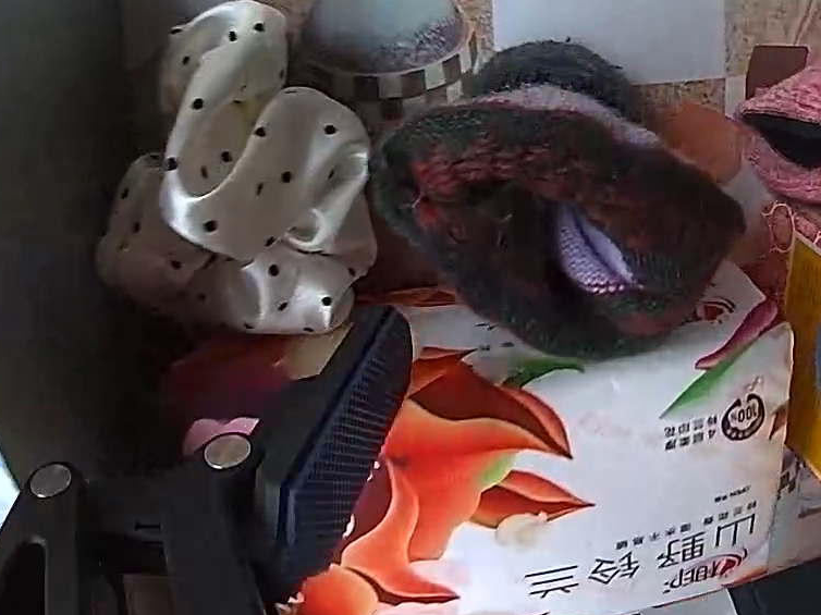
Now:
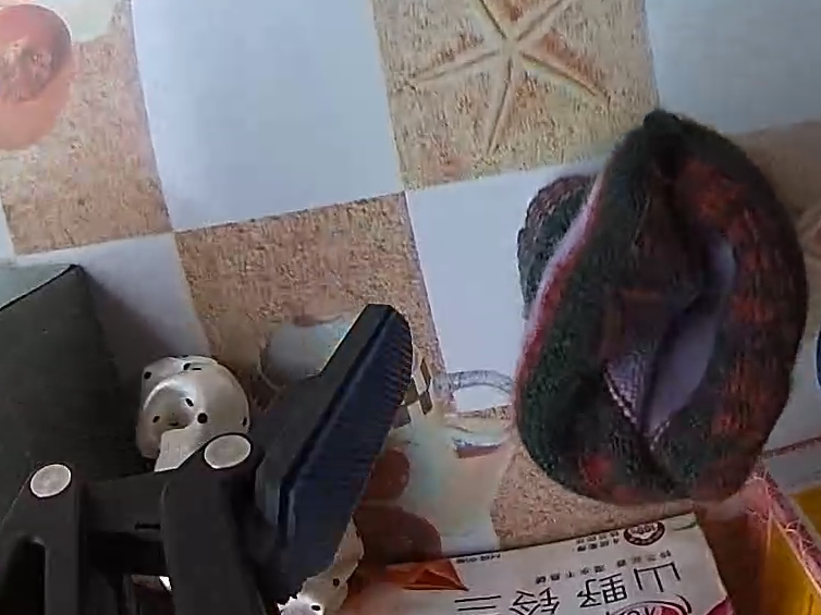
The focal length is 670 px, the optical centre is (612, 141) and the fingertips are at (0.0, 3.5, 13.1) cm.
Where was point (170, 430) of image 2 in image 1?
[199, 70]
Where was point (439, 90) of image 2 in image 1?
out of view
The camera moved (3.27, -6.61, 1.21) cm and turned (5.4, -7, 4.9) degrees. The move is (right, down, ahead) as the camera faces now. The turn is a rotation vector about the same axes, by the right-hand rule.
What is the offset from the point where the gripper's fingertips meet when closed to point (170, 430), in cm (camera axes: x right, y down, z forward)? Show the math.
Match in image 1: (199, 70)
Lens distortion: too large to triangulate
Depth by eye ≈ 11.7 cm
Right of the camera ≈ -10.0 cm
Down from the camera ≈ 6.5 cm
From the fingertips = (right, down, depth) − fingertips = (-10.0, 6.5, 11.7) − (0.0, 3.5, 13.1) = (-10.0, 3.0, -1.4) cm
Would the fingertips close on that exact spot? no
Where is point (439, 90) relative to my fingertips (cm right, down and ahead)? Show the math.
Match in image 1: out of view, so can't triangulate
Depth by eye ≈ 15.4 cm
Right of the camera = (x − centre x) × depth / focal length = (439 − 612) × 15.4 / 670 = -4.0 cm
Down from the camera = (y − centre y) × depth / focal length = (90 − 141) × 15.4 / 670 = -1.2 cm
From the fingertips = (right, down, depth) − fingertips = (-4.0, -1.2, 15.4) − (0.0, 3.5, 13.1) = (-4.0, -4.7, 2.3) cm
Would the fingertips close on that exact spot? no
